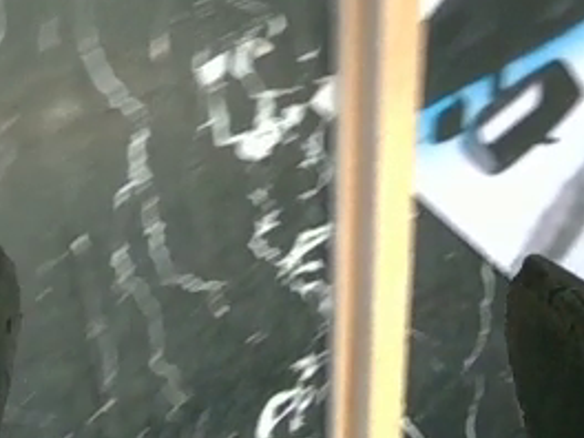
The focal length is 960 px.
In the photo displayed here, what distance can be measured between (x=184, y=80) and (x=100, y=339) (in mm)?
86

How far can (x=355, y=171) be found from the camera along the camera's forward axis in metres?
0.328

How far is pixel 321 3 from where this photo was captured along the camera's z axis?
30.0cm

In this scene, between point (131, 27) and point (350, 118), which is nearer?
point (131, 27)

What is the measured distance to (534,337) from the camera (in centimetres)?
13.6

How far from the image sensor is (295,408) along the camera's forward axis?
35.7 centimetres

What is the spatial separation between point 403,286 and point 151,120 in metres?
0.115

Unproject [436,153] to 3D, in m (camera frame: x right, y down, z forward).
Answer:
(0.052, -0.024, 0.345)

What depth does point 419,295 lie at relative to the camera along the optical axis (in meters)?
0.370

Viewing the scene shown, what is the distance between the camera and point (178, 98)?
28.7 centimetres

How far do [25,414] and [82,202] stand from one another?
2.76 inches

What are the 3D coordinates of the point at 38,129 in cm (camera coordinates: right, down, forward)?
(-7.1, -2.5, 26.7)

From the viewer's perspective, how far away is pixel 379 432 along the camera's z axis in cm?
36.4

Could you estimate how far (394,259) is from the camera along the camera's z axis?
338mm

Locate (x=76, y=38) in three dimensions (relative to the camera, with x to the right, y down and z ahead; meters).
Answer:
(-0.060, -0.050, 0.263)

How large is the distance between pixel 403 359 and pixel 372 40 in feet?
0.447

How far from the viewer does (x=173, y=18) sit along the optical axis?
276mm

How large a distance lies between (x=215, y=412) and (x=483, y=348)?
0.124 meters

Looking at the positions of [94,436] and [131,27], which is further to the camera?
[94,436]

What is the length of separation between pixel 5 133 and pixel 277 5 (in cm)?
9.1
